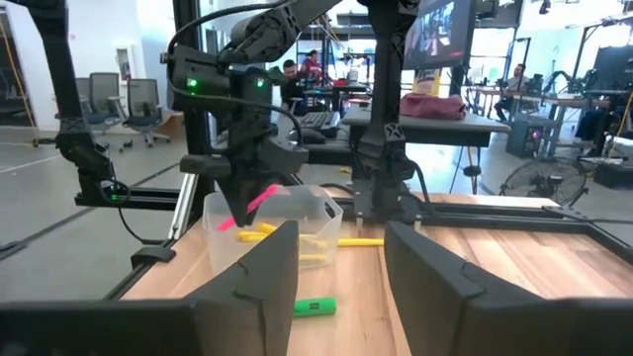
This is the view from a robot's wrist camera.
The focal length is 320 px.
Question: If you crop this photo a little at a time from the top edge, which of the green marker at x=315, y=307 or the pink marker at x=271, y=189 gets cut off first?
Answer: The pink marker

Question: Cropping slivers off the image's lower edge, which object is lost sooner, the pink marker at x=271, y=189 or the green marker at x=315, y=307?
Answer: The green marker

